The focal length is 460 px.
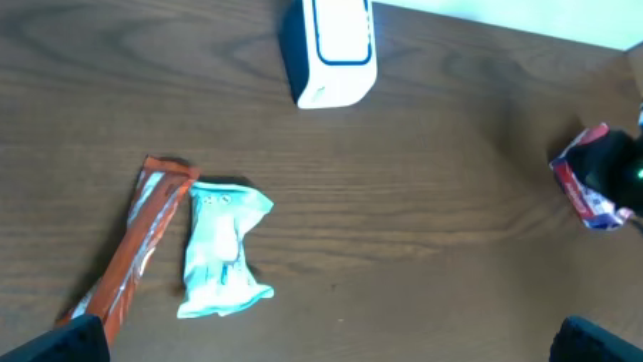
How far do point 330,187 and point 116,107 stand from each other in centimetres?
23.3

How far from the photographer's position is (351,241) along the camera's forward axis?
1.689ft

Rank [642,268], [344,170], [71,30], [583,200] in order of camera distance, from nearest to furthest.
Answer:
[71,30]
[344,170]
[583,200]
[642,268]

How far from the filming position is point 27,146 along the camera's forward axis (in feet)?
1.284

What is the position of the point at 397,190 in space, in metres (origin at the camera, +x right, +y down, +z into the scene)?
(0.092, 0.011, 0.566)

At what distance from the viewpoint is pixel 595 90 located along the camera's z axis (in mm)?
864

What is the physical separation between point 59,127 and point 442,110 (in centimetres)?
46.7

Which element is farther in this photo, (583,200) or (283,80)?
(583,200)

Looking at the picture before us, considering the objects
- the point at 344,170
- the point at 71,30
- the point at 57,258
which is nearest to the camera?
the point at 57,258

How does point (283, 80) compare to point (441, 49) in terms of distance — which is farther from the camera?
point (441, 49)

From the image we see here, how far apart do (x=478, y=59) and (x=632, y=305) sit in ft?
1.527

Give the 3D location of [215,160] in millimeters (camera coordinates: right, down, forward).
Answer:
(-106, -21, 467)

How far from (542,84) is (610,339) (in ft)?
2.619

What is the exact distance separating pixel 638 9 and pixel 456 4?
0.374 meters

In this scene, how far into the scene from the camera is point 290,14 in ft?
1.676

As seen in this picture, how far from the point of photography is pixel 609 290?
71.2 centimetres

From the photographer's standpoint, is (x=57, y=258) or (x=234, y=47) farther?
(x=234, y=47)

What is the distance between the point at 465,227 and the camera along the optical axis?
602mm

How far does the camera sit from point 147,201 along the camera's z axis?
402 millimetres

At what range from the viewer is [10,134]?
0.388 m

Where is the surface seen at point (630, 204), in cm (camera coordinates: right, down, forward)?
(31.6, 2.4, 46.5)

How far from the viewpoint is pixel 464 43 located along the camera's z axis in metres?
0.712

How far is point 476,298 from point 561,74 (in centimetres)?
47.9
